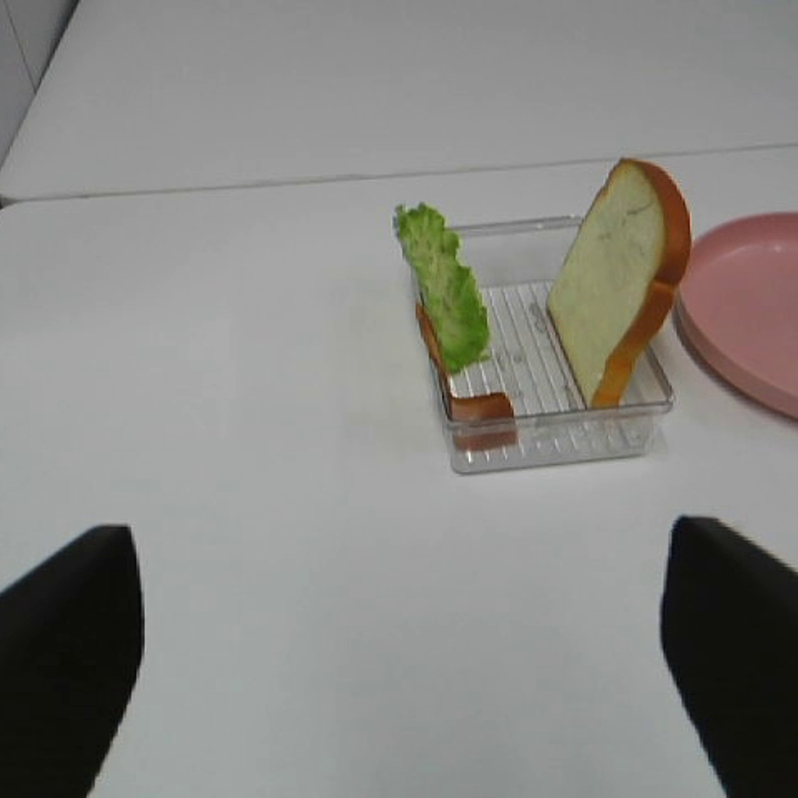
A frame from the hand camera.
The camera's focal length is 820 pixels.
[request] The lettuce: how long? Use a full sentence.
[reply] The estimate for the length of the lettuce is 11.2 cm.
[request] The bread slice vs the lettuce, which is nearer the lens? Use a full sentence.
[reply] The nearer to the camera, of the bread slice and the lettuce, is the bread slice.
